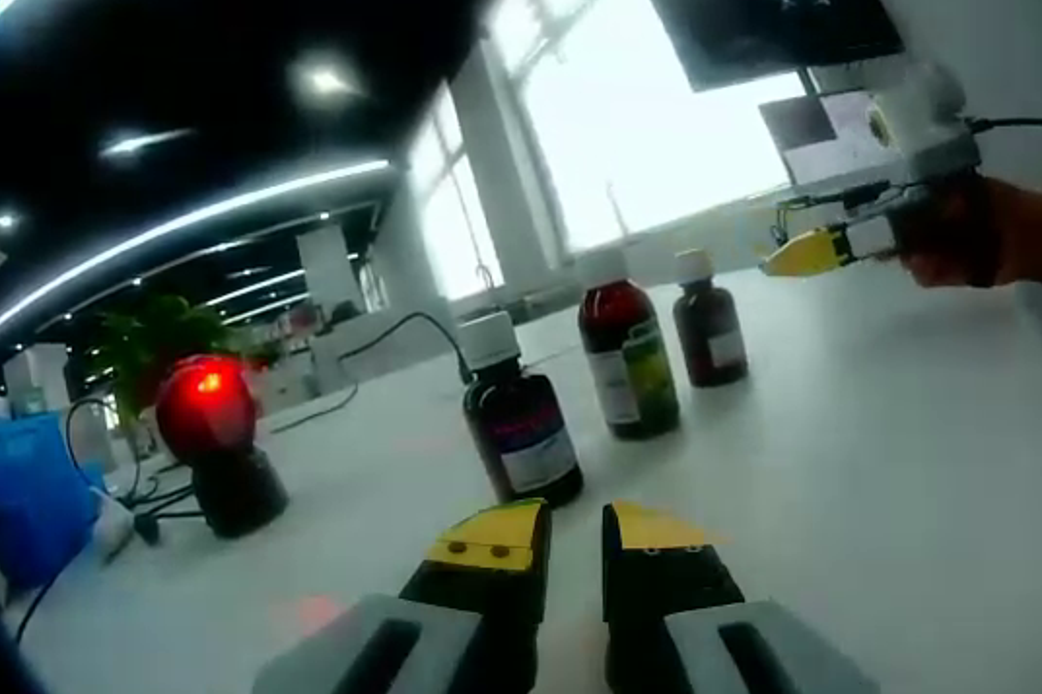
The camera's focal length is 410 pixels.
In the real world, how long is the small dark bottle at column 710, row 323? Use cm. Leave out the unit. 10.5
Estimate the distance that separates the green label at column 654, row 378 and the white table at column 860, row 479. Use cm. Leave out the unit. 13.8
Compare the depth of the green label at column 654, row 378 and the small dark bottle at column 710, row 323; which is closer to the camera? green label
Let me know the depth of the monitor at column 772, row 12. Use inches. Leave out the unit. 28.8
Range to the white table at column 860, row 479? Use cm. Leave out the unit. 13.9
